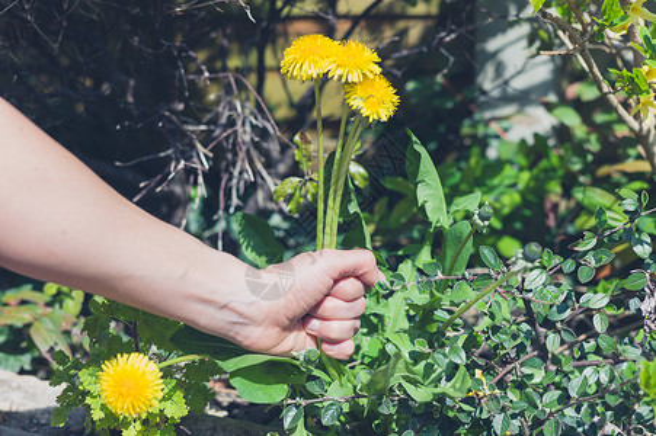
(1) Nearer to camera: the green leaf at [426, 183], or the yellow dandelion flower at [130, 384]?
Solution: The yellow dandelion flower
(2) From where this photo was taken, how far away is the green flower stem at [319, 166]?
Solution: 73.7 centimeters
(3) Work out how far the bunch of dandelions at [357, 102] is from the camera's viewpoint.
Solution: 69.9 centimeters
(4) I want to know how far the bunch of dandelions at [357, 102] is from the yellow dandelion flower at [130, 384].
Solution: 24.2 centimeters
